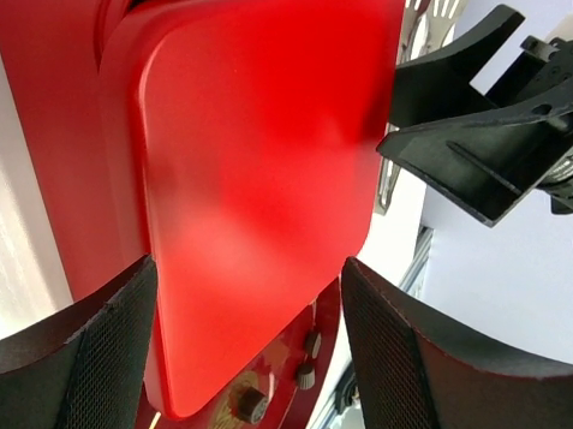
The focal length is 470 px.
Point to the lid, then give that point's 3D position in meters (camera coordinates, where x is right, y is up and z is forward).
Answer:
(257, 132), at (-0.011, 0.030, 0.173)

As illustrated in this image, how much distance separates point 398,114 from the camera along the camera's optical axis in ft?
1.056

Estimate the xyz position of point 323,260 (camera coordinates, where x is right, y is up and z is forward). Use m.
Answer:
(0.021, -0.026, 0.271)

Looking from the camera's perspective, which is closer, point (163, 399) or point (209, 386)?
point (163, 399)

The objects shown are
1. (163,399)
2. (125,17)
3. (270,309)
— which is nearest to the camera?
(125,17)

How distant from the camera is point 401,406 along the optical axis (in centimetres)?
8.9

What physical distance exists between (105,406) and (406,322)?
6.2cm

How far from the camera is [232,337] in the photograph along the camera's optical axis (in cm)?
21.2

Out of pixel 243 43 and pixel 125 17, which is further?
pixel 243 43

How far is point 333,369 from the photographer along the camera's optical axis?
0.633 meters

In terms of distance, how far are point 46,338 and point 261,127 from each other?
11.3cm

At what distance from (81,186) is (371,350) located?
111 mm

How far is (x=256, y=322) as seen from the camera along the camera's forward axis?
8.95 inches

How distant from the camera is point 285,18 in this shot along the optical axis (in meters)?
0.164

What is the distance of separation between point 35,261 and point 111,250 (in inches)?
1.77

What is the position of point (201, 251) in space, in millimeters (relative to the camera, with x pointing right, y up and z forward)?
(-31, -13, 169)

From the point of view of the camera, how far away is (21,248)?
0.588ft

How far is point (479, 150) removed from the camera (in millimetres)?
249
